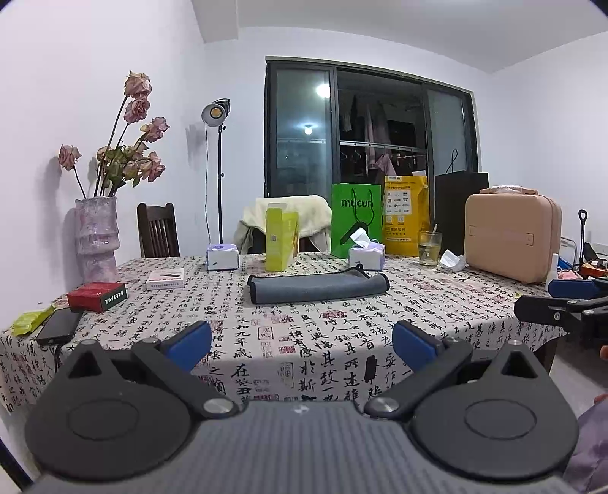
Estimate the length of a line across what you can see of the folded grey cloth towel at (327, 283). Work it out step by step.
Actual size ~ 29.4 cm
Endpoints: (249, 292), (387, 277)
Size in pixels = sqrt((387 - 249)**2 + (292 - 277)**2) = 139 px
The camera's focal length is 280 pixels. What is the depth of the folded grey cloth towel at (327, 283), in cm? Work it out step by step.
Depth = focal length * actual size / size in pixels = 280 * 29.4 / 139 = 59.2 cm
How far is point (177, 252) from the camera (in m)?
1.487
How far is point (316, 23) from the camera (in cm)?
208.8
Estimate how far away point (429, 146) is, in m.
2.601
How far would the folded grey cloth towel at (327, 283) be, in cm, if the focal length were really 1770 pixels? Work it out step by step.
Depth = focal length * actual size / size in pixels = 1770 * 29.4 / 139 = 374.4 cm
